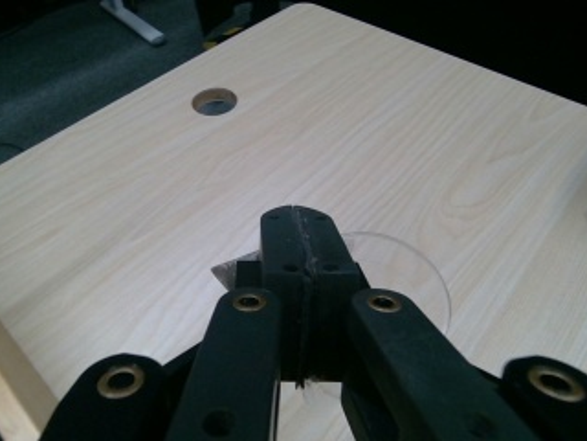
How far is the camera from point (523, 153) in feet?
1.298

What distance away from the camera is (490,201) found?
14.06 inches

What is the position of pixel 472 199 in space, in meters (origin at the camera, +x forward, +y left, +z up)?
(0.357, -0.153, 0.018)

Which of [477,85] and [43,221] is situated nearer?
[43,221]

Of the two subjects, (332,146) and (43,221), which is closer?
(43,221)

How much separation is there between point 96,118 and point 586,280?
46.5 cm

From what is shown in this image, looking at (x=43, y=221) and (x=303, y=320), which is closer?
(x=303, y=320)

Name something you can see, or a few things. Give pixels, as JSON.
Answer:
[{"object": "small packet", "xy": [232, 274]}]

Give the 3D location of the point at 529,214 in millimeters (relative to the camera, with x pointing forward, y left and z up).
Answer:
(349, -196, 5)

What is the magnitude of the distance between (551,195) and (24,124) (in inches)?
65.01

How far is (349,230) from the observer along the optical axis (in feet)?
1.086

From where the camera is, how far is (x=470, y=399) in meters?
0.054

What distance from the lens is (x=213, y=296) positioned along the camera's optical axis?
288mm

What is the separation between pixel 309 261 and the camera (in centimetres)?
9.0

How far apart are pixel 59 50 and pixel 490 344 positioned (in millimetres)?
2067

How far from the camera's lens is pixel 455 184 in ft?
1.206

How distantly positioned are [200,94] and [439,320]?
1.092 feet

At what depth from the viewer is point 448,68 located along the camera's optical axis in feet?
1.579
